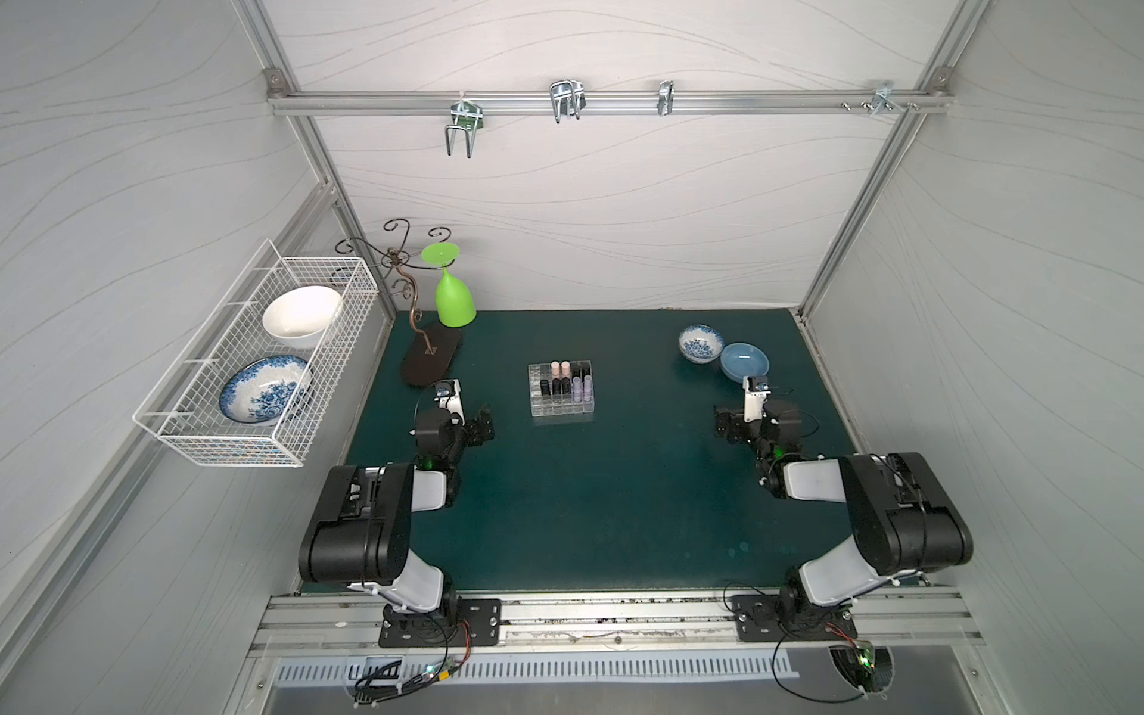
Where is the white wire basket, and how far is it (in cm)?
(257, 378), 65.4 cm
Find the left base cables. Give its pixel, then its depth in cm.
(367, 694), 68.3 cm
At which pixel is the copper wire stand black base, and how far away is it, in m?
(424, 363), 1.104 m
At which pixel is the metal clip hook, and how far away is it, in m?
(664, 104), 0.799 m
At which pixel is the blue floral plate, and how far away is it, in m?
(258, 390), 0.654 m
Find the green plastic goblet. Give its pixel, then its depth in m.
(456, 308), 0.941 m
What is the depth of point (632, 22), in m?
0.75
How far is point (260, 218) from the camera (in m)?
0.77
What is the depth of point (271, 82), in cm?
77.9
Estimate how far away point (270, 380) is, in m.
0.66
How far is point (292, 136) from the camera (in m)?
0.85
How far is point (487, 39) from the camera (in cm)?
77.1
